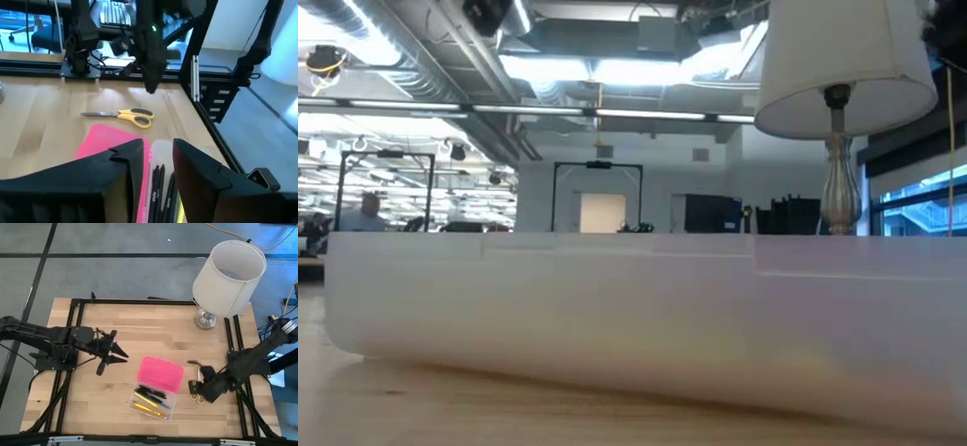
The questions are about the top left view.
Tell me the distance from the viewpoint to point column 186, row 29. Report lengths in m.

Around 0.630m.

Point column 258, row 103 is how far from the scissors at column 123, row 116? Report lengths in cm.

Around 238.3cm.

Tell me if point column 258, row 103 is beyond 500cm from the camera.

No.

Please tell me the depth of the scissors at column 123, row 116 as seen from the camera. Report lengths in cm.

Around 53.3cm.

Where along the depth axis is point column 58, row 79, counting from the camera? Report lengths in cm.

Around 62.2cm.

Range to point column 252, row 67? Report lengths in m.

Around 0.774m.

